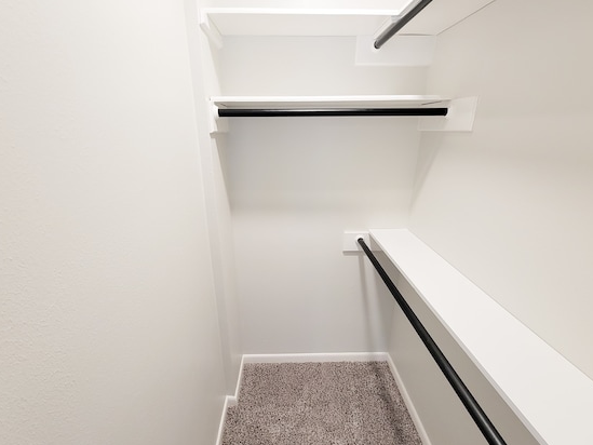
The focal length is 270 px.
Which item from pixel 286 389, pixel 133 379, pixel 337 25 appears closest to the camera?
pixel 133 379

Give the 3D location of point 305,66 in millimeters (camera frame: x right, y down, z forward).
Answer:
(39, -782, 1417)

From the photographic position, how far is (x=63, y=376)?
422 mm

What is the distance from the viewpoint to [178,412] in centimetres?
88

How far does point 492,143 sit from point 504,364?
0.71 m

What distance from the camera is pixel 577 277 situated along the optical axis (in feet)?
2.28

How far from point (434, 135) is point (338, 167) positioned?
0.49 m

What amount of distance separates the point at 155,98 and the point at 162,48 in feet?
0.57

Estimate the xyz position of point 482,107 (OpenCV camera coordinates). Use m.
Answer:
(0.66, -0.41, 1.03)

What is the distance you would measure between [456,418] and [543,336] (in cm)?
65

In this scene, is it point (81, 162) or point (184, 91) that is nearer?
point (81, 162)

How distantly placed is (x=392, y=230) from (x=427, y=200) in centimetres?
30

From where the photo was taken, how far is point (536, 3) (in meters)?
0.81

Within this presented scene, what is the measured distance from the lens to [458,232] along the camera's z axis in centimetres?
117

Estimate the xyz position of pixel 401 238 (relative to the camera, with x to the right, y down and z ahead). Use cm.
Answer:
(58, 9, 156)

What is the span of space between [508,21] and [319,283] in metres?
1.44

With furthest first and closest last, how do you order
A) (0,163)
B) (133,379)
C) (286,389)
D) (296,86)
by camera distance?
(286,389) → (296,86) → (133,379) → (0,163)

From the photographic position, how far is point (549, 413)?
1.93 feet

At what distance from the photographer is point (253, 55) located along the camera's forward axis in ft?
4.55

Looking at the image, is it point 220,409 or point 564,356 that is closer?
point 564,356

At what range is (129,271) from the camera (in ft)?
2.02

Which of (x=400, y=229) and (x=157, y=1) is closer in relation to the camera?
(x=157, y=1)

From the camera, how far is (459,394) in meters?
0.73
